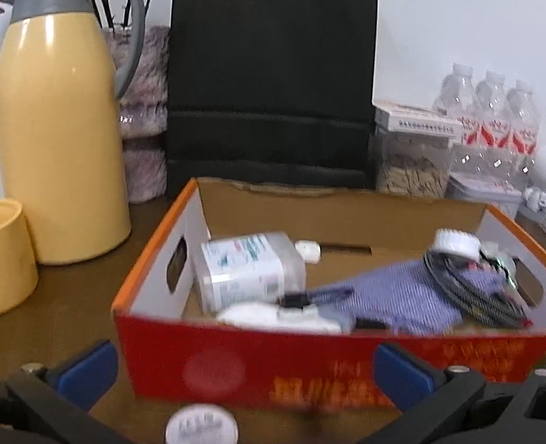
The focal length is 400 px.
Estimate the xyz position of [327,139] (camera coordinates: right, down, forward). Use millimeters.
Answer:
(67, -102, 476)

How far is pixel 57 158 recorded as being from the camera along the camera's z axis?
32.2 cm

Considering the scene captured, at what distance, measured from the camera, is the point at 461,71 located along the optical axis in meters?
0.510

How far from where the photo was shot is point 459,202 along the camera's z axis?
0.392 m

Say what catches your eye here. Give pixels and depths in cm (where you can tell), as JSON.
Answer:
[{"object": "coiled black cable", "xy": [475, 293]}, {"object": "purple cloth", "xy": [400, 298], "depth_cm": 24.0}, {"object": "black paper bag", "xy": [273, 79], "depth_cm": 45.5}, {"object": "clear plastic bottle", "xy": [251, 269]}, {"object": "small white round cap", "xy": [201, 428], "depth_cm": 19.4}, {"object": "white round lid", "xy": [456, 244], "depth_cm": 27.1}]

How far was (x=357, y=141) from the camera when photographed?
0.473 m

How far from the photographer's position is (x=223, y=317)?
0.907 feet

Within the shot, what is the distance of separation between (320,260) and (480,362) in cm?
21.7

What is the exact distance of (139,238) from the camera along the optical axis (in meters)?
0.423

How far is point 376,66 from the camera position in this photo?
0.547 meters

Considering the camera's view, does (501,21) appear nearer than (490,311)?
No

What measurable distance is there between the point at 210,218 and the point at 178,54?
21.0 cm

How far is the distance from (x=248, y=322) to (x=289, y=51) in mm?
326

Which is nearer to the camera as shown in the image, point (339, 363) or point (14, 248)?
point (339, 363)

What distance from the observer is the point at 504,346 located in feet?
0.629

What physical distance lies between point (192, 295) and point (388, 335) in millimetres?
184

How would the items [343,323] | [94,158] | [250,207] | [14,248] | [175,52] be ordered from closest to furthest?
[343,323] < [14,248] < [94,158] < [250,207] < [175,52]

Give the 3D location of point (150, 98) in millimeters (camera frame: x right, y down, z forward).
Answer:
(-149, -156, 460)
